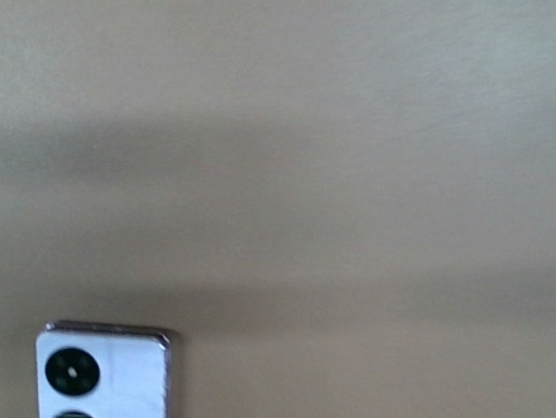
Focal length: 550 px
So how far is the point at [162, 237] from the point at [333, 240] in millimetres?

95 millimeters

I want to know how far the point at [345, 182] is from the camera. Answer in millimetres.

295 millimeters

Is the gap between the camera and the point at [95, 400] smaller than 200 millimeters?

no

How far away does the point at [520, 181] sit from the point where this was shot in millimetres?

292 millimeters

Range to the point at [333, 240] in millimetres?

301 millimeters

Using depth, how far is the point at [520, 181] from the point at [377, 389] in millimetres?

142 millimeters

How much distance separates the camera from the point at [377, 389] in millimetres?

316 millimeters

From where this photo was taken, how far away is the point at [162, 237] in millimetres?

303 millimeters

